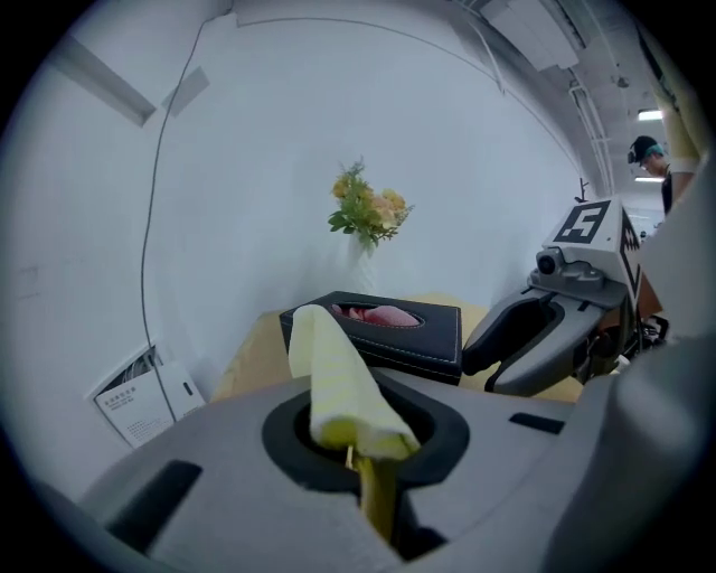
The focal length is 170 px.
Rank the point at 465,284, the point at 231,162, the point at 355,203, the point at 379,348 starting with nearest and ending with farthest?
the point at 379,348 → the point at 355,203 → the point at 231,162 → the point at 465,284

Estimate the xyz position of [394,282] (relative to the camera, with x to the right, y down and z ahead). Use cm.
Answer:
(13.5, -1.4, 61.3)

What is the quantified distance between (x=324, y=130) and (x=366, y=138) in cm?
14.4

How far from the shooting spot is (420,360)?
117mm

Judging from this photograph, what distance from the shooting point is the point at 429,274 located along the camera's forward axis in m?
0.645

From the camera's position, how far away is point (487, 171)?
619 mm

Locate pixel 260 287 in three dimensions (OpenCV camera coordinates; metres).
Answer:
(-0.314, 0.003, 0.501)

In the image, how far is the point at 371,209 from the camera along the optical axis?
0.307 meters

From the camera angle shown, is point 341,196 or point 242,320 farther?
point 242,320

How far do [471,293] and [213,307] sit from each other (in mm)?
1072

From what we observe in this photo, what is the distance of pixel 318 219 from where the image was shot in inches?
19.94

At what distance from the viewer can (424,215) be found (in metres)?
0.589

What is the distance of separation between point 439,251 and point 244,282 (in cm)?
71.9

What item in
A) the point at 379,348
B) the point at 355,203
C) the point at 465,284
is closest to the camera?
the point at 379,348

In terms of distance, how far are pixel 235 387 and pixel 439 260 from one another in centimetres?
72.4

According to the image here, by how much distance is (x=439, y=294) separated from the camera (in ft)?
1.848

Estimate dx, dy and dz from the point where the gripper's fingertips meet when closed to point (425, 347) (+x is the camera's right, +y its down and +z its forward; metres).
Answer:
(0.046, -0.005, 0.014)

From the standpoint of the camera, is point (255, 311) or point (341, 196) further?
point (255, 311)

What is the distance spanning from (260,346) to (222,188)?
19.58 inches

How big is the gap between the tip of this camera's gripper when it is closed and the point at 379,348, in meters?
0.020

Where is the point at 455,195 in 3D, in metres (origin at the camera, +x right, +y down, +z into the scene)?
(0.413, -0.383, 0.603)

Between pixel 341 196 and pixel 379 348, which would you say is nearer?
pixel 379 348

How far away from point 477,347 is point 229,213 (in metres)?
0.648

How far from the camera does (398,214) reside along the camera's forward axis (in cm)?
34.1

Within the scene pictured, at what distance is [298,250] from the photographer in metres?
0.511

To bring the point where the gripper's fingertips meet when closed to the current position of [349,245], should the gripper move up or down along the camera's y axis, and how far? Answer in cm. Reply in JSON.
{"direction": "up", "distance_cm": 14.3}

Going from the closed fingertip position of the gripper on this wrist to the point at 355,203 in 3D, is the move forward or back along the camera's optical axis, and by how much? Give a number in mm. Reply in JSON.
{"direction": "forward", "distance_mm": 194}
